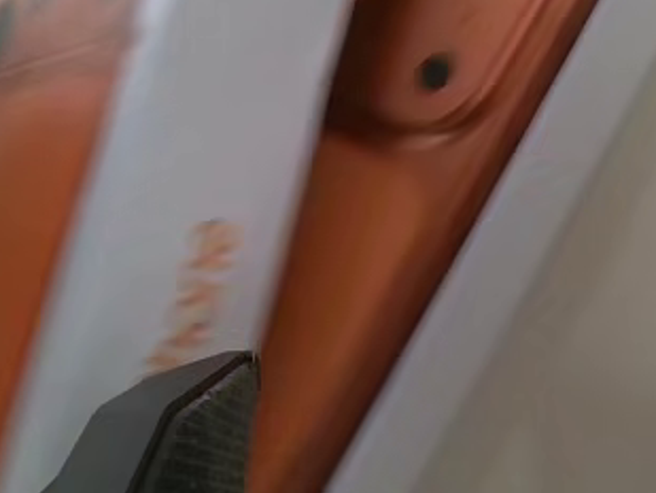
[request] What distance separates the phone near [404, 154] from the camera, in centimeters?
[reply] 12.3 centimeters
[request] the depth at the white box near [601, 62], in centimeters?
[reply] 12.6 centimeters
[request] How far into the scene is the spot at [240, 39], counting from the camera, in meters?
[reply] 0.114 meters
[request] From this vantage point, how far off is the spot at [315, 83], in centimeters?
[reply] 12.0 centimeters
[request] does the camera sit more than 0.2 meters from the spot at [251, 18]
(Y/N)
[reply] N
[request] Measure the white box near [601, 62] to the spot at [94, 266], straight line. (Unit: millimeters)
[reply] 79 millimeters
